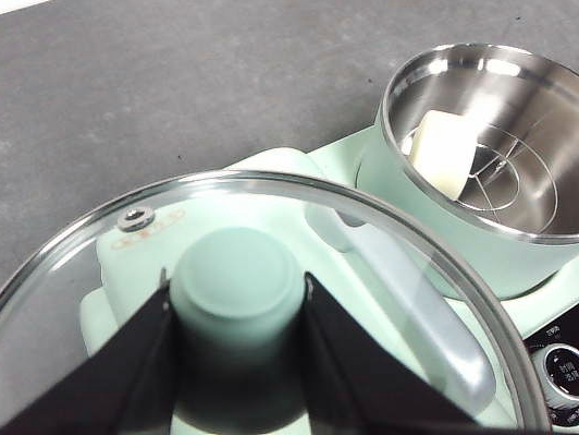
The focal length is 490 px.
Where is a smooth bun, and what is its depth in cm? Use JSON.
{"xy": [443, 155], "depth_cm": 31.9}
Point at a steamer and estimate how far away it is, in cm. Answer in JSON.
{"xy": [395, 168], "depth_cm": 30.2}
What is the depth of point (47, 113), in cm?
48.7
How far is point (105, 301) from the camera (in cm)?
17.0
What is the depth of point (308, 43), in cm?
55.8
